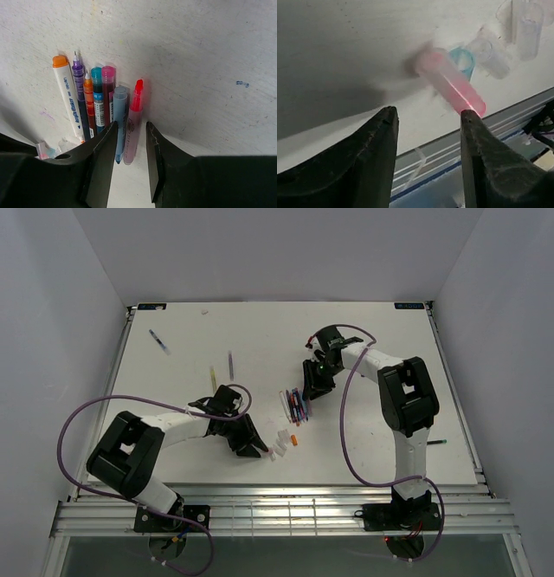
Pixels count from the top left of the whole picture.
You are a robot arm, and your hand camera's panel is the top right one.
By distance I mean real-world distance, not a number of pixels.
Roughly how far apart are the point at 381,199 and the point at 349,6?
70mm

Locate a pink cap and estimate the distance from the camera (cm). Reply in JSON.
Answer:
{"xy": [449, 82], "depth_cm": 13.7}

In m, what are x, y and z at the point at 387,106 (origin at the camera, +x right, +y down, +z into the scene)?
(-0.012, 0.001, 0.160)

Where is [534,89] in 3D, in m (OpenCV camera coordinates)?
(0.102, -0.013, 0.295)

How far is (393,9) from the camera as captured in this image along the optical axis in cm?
10.5

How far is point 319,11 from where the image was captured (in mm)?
89

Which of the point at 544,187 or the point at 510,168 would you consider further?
the point at 510,168

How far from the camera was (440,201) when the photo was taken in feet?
1.895

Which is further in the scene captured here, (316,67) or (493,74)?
(493,74)

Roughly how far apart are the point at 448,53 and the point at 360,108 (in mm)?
43

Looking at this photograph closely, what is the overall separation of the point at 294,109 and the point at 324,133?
29 mm

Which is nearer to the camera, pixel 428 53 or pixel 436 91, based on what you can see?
pixel 428 53

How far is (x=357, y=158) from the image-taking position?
95mm

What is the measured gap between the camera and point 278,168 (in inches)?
5.98

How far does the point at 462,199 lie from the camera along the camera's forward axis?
2.527 ft

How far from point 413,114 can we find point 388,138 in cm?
4.5

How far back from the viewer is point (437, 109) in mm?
201

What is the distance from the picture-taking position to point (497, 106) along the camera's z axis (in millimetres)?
273
